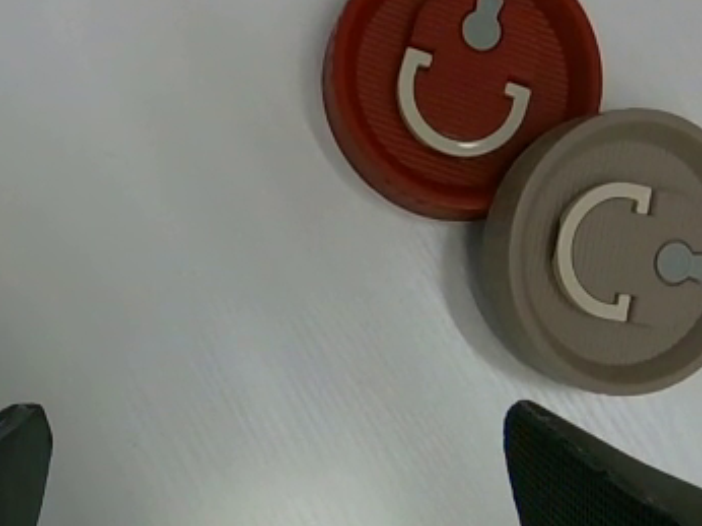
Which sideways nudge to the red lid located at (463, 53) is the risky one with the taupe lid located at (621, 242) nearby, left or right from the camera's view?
right

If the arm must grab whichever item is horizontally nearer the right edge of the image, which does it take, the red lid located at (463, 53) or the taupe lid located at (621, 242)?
the taupe lid

